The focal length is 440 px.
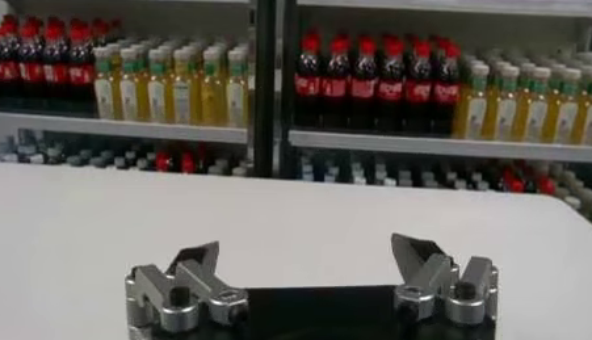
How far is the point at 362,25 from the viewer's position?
1.328 m

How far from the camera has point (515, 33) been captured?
132.6 cm

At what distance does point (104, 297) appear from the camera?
398 millimetres

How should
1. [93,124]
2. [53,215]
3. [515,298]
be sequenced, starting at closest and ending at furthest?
[515,298] < [53,215] < [93,124]

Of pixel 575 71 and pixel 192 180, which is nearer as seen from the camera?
pixel 192 180

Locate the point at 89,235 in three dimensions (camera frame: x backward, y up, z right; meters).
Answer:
(-0.492, -0.074, -0.232)

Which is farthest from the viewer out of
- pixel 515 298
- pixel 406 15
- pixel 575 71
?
pixel 406 15

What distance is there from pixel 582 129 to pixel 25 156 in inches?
60.33

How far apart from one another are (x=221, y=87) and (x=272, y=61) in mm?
202

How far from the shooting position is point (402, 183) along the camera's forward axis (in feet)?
4.024

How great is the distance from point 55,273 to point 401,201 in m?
0.425

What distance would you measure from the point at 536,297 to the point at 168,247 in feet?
1.236

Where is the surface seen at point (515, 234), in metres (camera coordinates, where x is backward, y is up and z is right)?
(-0.533, -0.079, 0.269)

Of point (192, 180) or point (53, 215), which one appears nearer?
point (53, 215)

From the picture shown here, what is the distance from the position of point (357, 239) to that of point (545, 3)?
2.792 feet

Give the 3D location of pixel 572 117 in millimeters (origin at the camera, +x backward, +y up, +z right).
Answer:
(-1082, 132, 697)

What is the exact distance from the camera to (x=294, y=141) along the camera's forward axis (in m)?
1.123

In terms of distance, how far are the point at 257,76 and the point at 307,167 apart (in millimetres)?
380

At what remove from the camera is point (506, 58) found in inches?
47.07

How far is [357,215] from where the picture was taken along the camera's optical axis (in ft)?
1.838

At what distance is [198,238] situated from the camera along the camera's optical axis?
1.633ft

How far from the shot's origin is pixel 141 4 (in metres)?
1.363

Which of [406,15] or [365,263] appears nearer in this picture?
[365,263]
